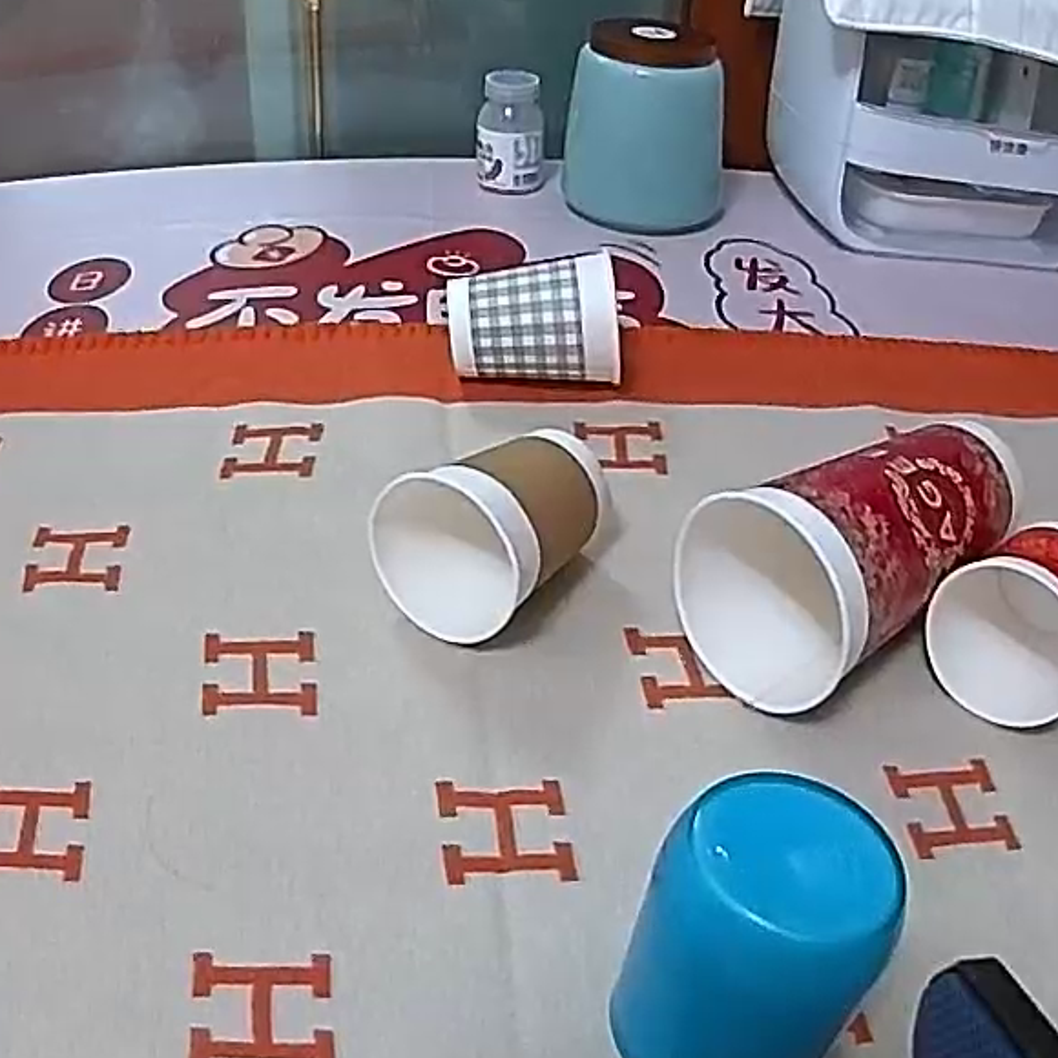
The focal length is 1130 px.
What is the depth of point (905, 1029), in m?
0.337
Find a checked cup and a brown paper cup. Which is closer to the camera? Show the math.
Checked cup: at (539, 314), depth ≈ 55.1 cm
Brown paper cup: at (489, 551), depth ≈ 44.3 cm
Depths: 44.3 < 55.1
Answer: brown paper cup
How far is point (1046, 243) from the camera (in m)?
0.730
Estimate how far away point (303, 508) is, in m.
0.521
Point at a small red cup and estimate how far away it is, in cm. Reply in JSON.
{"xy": [1018, 624], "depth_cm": 40.9}
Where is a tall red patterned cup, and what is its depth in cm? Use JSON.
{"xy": [840, 566], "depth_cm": 37.7}
